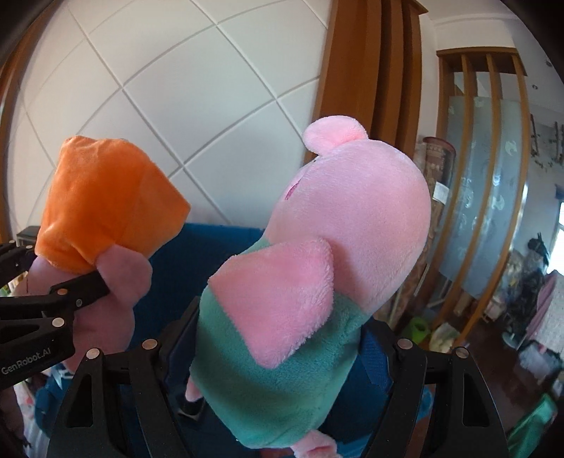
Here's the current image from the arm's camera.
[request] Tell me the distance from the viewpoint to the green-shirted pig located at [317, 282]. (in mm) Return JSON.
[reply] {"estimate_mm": 76}
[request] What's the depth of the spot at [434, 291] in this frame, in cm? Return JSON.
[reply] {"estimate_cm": 111}
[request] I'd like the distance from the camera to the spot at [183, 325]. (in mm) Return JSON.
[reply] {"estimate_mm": 83}
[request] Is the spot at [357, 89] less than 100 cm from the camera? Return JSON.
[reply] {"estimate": true}
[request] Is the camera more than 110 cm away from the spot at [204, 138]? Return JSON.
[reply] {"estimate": false}
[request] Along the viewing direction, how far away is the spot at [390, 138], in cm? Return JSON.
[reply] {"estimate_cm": 69}
